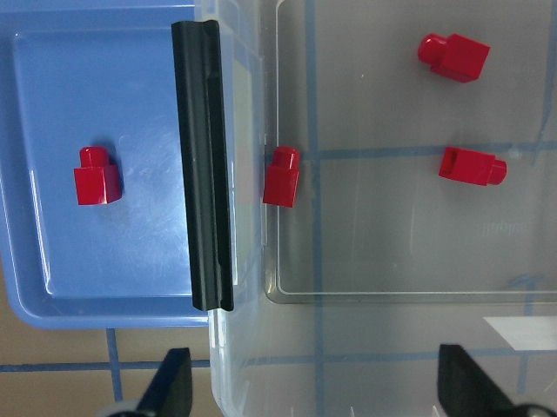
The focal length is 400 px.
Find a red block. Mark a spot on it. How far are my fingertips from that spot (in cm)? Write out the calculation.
Where the fingertips would meet: at (312, 354), depth: about 16.0 cm
Red block: at (455, 56), depth: about 36.8 cm
Ahead = object depth - fingertip depth = 36.8 - 16.0 = 20.8 cm
Right of the fingertips: about 14.7 cm
Down from the fingertips: about -19.8 cm
Total distance = sqrt(ahead^2 + right^2 + down^2) = sqrt(20.8^2 + 14.7^2 + (-19.8)^2) = 32.3 cm
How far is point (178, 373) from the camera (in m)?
0.129
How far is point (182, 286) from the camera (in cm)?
44.8
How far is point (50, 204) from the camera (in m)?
0.432
